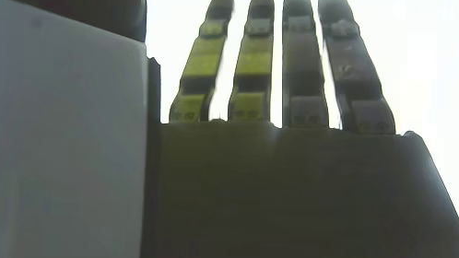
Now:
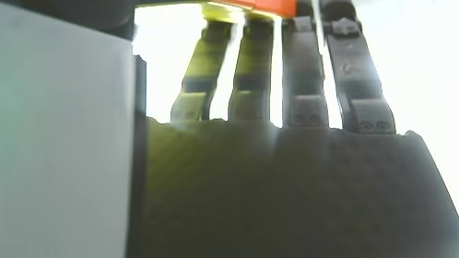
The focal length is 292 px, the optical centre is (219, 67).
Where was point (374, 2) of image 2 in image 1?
out of view
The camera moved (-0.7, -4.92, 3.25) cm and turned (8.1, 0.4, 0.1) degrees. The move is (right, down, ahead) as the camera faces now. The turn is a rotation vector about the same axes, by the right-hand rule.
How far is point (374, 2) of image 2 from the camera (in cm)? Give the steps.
Same point in image 1: out of view, so can't triangulate
Depth by eye ~ 36.0 cm
